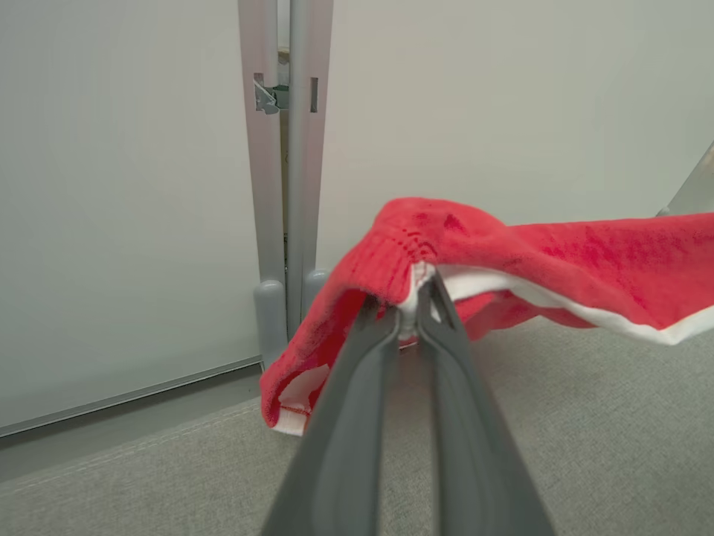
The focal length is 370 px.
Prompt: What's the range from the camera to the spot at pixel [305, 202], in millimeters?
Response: 461 millimeters

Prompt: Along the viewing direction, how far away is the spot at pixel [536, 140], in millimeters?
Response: 539 millimeters

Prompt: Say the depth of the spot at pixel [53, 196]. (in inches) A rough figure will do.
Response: 14 inches

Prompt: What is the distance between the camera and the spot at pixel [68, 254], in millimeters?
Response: 395 millimeters

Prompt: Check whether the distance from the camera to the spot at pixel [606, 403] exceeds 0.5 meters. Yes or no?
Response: No

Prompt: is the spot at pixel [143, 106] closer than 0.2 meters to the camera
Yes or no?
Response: No

